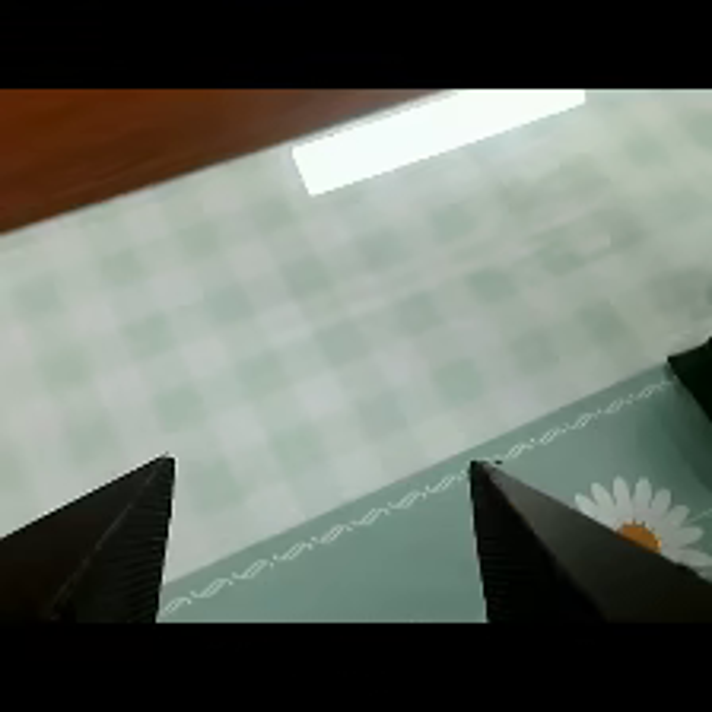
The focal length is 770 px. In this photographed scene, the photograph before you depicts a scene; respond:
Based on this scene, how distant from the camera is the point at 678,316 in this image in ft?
2.356

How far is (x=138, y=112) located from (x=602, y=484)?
541mm

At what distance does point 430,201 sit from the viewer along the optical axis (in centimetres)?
75.5

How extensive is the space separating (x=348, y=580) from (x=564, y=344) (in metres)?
0.291

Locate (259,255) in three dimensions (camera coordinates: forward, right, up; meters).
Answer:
(0.719, -0.069, 0.106)

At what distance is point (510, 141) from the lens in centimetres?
79.1

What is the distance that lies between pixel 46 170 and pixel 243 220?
0.623 feet

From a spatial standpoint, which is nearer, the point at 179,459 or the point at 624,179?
the point at 179,459

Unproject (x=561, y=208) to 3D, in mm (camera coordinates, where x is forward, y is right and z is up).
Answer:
(761, 228, 160)

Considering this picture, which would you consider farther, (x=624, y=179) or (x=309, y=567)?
(x=624, y=179)

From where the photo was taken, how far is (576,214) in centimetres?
75.8

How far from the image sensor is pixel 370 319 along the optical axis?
0.699 m

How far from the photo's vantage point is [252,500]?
625 millimetres

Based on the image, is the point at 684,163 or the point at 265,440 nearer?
the point at 265,440

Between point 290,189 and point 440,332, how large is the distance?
0.207 meters

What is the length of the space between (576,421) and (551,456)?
0.136ft

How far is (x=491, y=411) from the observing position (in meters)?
0.668

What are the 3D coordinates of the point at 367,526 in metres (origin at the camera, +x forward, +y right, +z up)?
(0.621, 0.029, -0.128)

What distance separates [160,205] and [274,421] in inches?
9.77

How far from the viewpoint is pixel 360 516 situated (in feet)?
2.047

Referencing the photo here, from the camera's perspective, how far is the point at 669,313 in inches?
28.30
